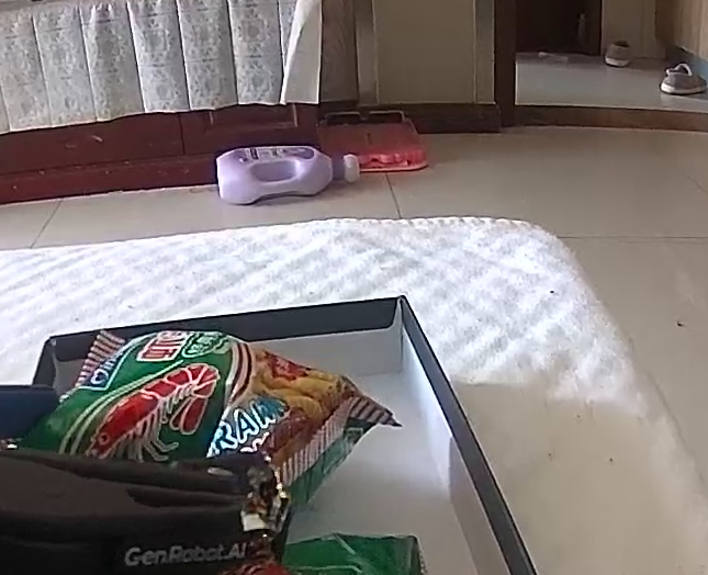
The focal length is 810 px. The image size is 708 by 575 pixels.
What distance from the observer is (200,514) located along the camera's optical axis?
172 mm

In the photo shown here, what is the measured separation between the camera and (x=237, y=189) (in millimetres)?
1848

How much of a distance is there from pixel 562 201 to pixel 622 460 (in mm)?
1639

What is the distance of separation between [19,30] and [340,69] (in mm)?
905

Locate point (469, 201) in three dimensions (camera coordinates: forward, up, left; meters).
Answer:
(1.896, 0.204, -0.271)

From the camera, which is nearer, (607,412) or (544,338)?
(607,412)

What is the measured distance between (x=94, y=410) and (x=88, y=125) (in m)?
1.801

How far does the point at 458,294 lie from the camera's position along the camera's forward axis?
47.8 centimetres

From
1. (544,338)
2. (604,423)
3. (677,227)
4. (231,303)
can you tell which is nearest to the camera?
(604,423)

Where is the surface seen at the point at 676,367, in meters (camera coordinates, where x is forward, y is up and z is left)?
(1.258, -0.115, -0.531)

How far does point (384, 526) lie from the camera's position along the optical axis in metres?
0.308

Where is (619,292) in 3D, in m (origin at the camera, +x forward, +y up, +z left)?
(1.484, 0.001, -0.502)

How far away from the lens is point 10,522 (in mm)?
140

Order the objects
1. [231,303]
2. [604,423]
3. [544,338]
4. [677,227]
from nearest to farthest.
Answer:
[604,423] → [544,338] → [231,303] → [677,227]

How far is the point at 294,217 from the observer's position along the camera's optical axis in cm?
179.7

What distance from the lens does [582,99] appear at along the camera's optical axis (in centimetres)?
274.0

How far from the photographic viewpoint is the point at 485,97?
235.9cm

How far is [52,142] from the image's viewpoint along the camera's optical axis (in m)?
1.930

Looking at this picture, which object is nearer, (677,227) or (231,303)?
(231,303)

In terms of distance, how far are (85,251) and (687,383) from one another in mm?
993

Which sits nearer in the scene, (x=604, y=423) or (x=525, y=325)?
(x=604, y=423)

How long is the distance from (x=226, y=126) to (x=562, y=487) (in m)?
1.733

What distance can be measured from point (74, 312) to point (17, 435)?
0.729 ft
